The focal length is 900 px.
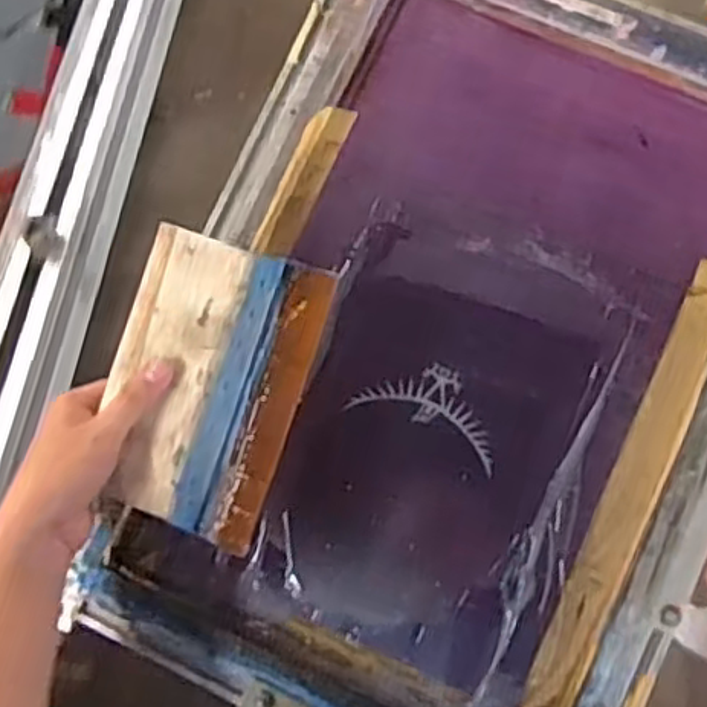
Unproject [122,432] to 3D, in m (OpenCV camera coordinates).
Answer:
(-0.143, 0.049, 0.566)

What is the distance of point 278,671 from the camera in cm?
60.5

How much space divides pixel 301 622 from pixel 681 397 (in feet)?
0.984

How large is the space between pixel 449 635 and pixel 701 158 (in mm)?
371

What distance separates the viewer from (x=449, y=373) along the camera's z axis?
634mm

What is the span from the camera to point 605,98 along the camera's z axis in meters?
0.617

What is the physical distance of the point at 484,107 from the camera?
629 mm

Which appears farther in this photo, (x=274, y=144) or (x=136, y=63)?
(x=136, y=63)

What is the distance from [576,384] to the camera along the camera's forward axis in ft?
2.035

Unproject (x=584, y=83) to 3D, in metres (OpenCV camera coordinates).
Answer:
(0.161, -0.189, 0.616)

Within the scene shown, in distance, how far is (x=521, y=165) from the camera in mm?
630

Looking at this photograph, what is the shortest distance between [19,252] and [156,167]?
1363 mm

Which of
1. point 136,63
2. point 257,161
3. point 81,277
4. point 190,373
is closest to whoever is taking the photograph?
point 190,373

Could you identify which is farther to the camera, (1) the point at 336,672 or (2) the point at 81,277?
(2) the point at 81,277

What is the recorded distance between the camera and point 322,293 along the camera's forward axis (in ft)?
1.895

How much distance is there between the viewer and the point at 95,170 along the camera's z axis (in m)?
0.920

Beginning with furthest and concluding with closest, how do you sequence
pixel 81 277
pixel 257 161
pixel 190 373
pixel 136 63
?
pixel 136 63
pixel 81 277
pixel 257 161
pixel 190 373

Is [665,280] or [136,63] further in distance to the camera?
[136,63]

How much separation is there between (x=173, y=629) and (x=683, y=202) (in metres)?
0.454

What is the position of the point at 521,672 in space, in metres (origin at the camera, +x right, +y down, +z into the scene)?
(0.111, 0.210, 0.607)

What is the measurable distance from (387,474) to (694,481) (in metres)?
0.203

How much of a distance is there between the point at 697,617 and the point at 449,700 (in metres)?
0.168

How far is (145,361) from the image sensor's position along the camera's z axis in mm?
576
